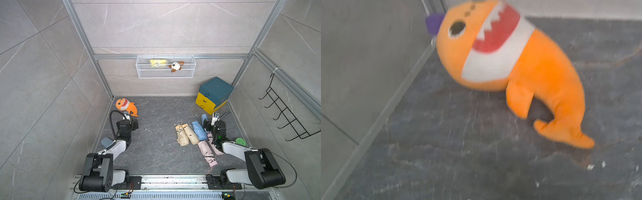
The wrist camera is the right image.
<question>Which sits closer to the camera, the spot at pixel (543, 16) or the shark plush located at (512, 65), in this frame?
Options: the shark plush located at (512, 65) | the spot at pixel (543, 16)</question>
<answer>the shark plush located at (512, 65)</answer>
<question>By what amount is the spot at pixel (407, 95) deeper than the spot at pixel (484, 137)?
Options: 1.6 inches | 3.2 inches | 0.8 inches | 0.4 inches</question>
<answer>3.2 inches</answer>
<question>Distance of the spot at pixel (526, 95) from the lens?
Options: 2.8 inches | 10.0 inches | 6.5 inches | 4.2 inches</question>
<answer>10.0 inches</answer>
